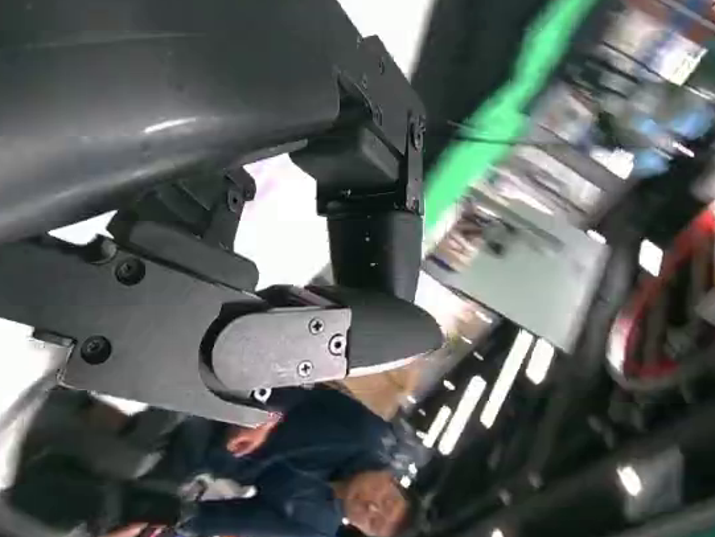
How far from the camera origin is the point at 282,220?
554mm

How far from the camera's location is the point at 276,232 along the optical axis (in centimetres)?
56.6

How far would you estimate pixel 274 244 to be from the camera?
1.918 feet

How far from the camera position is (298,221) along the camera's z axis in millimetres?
603

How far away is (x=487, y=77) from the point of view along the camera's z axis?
2.654 ft

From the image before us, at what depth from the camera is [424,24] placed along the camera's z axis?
0.541 m

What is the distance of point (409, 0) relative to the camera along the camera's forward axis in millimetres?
464
